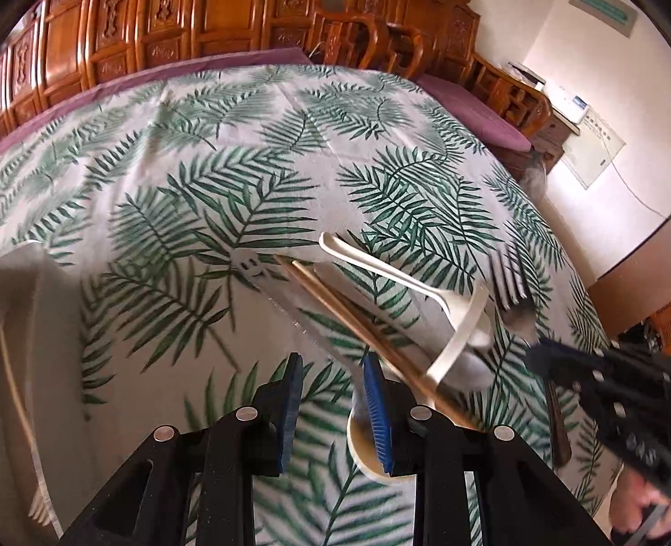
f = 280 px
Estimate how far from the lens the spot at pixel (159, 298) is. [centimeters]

roughly 15.3 centimeters

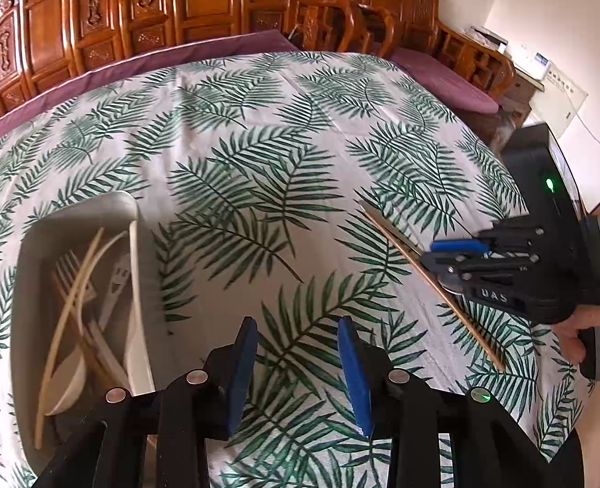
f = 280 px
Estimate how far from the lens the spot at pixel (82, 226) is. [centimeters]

roughly 18.3 centimeters

